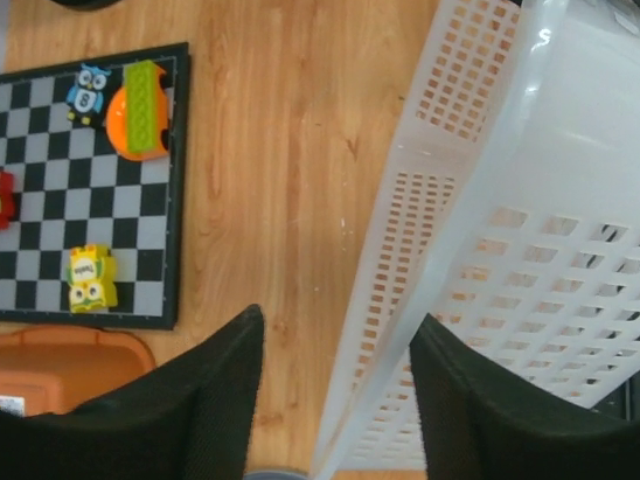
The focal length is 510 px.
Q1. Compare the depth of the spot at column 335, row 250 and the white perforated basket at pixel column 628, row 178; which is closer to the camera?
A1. The white perforated basket at pixel column 628, row 178, I think.

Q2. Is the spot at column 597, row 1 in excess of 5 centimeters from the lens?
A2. Yes.

